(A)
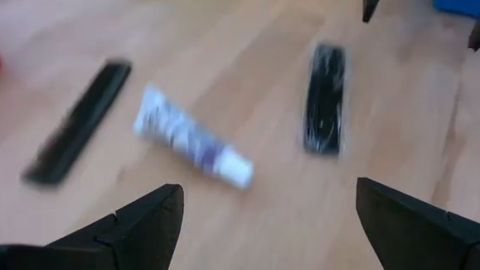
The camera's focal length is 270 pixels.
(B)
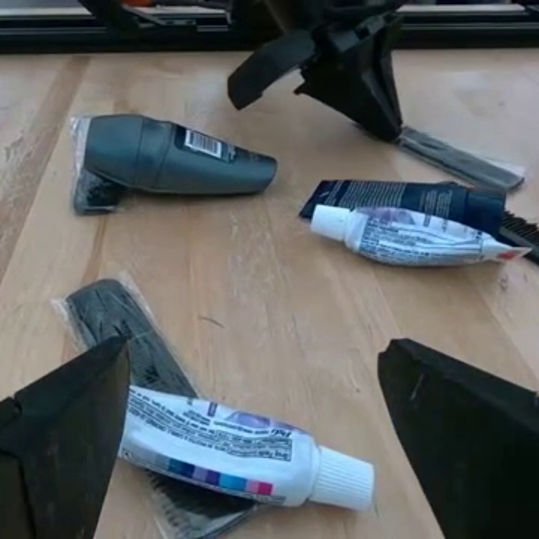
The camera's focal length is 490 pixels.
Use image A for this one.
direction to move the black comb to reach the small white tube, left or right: right
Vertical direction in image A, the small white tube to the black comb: down.
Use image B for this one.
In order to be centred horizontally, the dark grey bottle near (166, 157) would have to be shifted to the right.
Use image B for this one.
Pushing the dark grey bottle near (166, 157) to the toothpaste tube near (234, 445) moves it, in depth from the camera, closer
